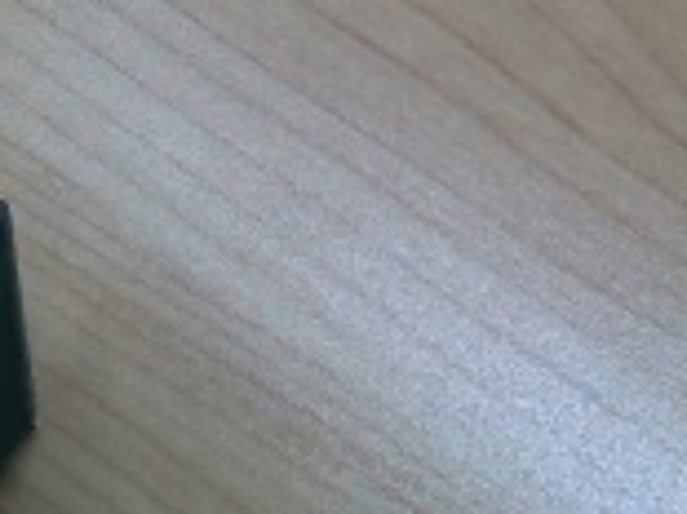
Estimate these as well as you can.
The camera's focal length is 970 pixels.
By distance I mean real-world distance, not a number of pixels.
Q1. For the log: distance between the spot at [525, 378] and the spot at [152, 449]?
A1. Approx. 3.8 centimetres.

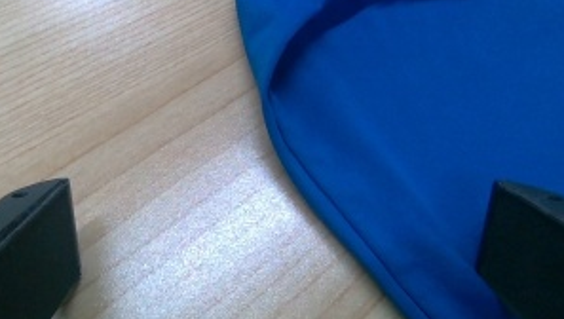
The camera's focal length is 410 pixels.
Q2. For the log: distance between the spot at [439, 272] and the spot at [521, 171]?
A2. Approx. 3.2 centimetres.

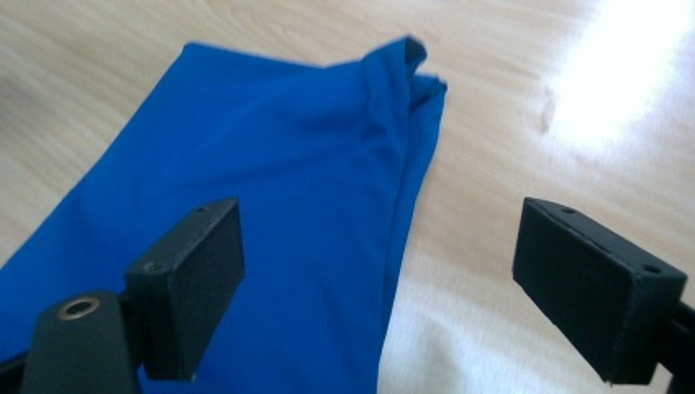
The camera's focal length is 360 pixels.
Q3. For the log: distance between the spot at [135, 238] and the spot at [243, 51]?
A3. Approx. 14.7 centimetres.

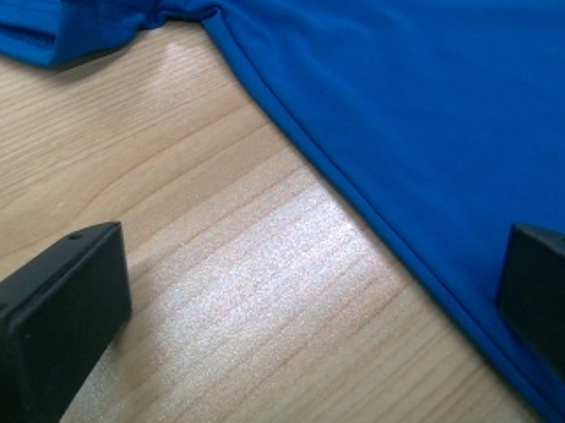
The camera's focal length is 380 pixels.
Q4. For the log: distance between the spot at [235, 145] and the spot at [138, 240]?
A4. Approx. 4.1 centimetres.

